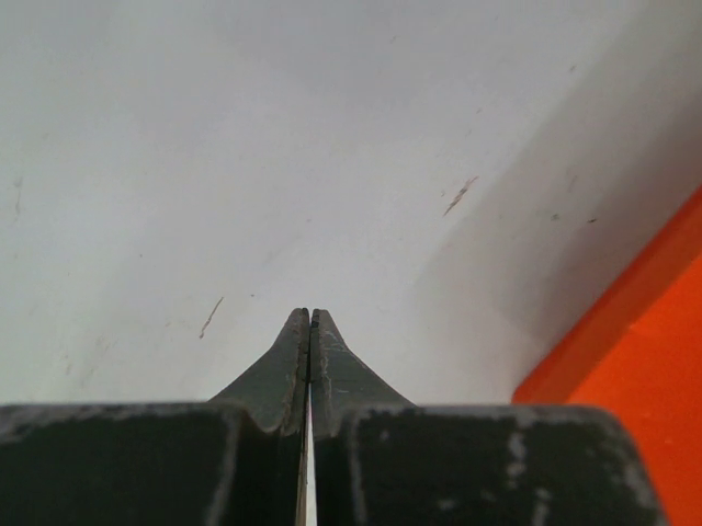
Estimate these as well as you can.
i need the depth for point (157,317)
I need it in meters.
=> ~0.240 m.
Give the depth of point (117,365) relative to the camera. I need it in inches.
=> ~9.5 in.
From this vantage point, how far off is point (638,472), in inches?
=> ~1.3 in.
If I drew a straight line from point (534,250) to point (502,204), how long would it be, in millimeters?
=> ~29 mm.
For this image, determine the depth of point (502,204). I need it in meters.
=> ~0.239 m.
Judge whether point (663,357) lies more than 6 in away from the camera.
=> Yes.
